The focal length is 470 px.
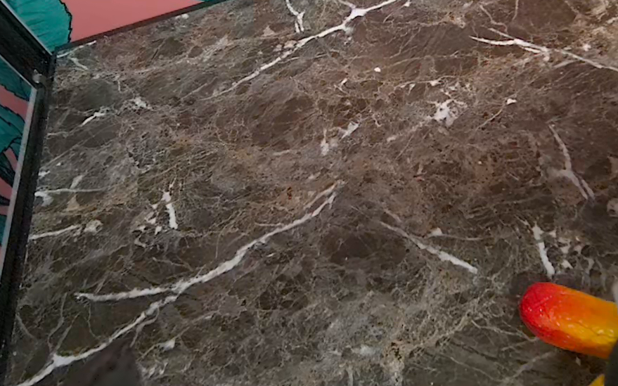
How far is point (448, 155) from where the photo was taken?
0.419 metres

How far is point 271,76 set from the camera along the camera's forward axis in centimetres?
51.2

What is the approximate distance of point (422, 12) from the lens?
1.642 feet

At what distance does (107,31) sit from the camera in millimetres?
611

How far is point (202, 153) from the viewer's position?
488mm

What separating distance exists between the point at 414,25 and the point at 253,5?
0.670ft

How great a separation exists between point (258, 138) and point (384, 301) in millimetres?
193

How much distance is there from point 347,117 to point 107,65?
30.6 centimetres

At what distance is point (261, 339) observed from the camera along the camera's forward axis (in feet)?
1.298

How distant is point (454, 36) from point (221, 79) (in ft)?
0.848

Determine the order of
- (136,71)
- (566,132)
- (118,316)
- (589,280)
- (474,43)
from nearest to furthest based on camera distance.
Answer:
(589,280), (566,132), (118,316), (474,43), (136,71)

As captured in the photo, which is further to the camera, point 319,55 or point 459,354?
point 319,55

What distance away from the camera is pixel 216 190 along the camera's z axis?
463 millimetres

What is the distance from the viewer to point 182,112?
20.43 inches

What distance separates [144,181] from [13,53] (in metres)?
0.255

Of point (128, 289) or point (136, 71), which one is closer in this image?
point (128, 289)

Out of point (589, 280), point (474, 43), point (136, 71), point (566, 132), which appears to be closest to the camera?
point (589, 280)

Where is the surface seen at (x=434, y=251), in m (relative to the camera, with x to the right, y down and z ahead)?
(0.103, 0.042, 0.388)

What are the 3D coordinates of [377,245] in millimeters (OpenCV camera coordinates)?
(59, 37, 402)

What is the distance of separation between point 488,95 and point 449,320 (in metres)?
0.200

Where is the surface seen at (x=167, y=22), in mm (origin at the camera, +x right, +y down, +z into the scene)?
(-173, -201, 590)

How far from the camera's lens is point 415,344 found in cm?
36.5

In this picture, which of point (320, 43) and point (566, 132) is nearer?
point (566, 132)
